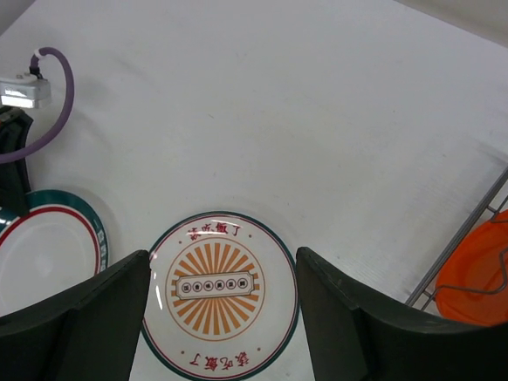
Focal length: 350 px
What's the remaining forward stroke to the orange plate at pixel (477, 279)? Close to 2.5 in.
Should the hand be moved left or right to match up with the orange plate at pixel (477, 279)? Pretty sure it's right.
